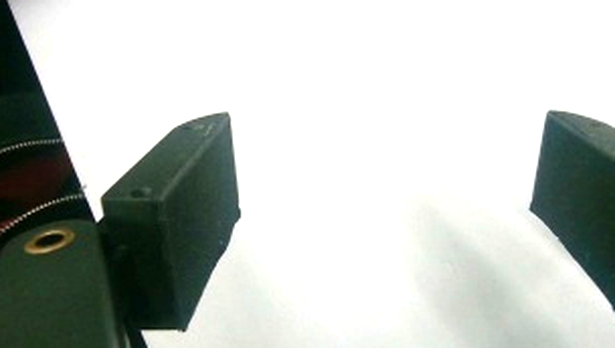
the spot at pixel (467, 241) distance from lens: 0.149 meters
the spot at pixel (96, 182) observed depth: 0.229 meters
